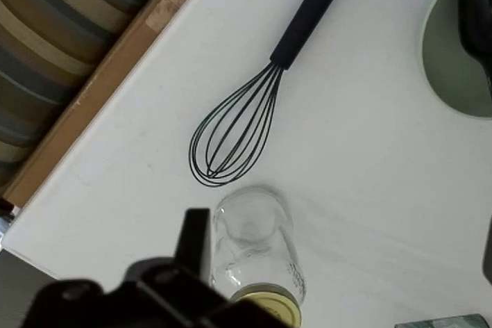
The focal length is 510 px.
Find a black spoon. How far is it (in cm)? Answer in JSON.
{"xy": [488, 18], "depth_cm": 46.0}
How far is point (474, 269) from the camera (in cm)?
64.0
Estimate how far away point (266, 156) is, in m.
0.561
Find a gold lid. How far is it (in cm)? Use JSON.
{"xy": [277, 296], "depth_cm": 41.8}
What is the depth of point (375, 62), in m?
0.518
